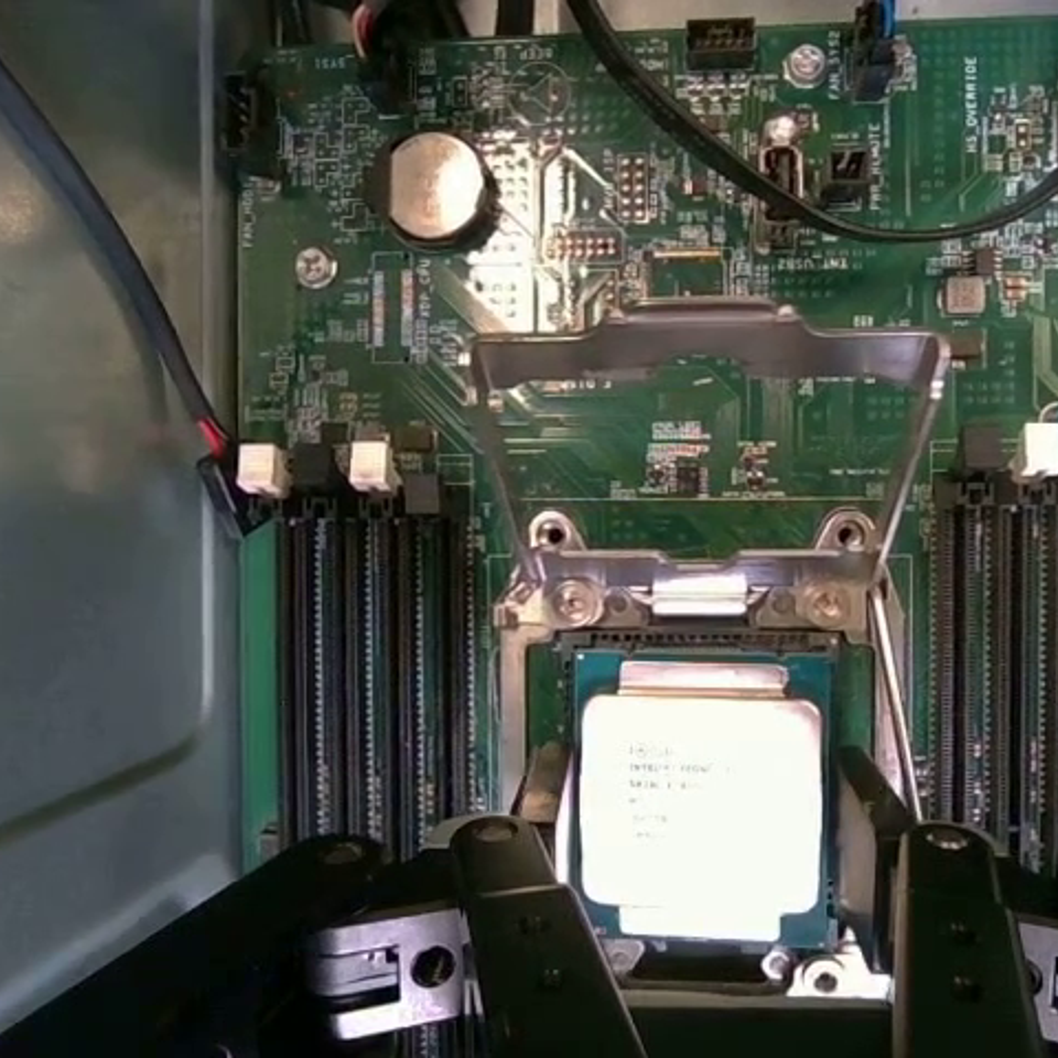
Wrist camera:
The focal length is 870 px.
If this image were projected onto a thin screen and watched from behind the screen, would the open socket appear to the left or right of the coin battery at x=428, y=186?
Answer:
left
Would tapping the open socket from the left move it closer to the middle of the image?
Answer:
no
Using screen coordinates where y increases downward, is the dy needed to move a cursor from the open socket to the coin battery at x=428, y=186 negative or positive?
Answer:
negative
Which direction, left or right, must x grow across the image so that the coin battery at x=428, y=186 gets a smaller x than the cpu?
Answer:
right
